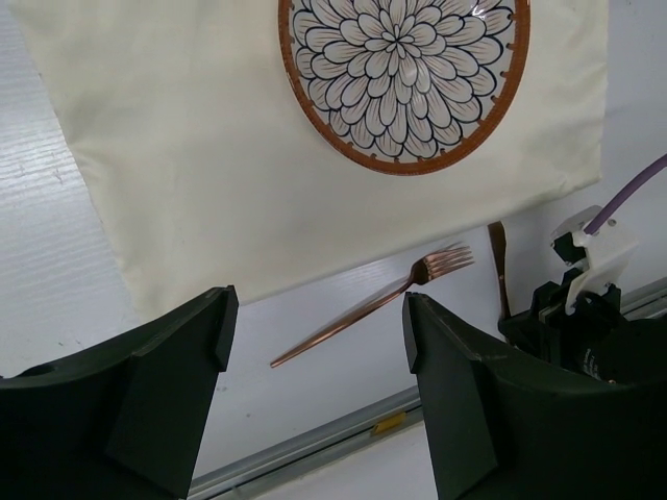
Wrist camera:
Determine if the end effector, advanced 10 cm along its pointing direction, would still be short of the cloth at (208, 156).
Yes

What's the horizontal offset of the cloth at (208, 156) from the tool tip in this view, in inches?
3.5 in left

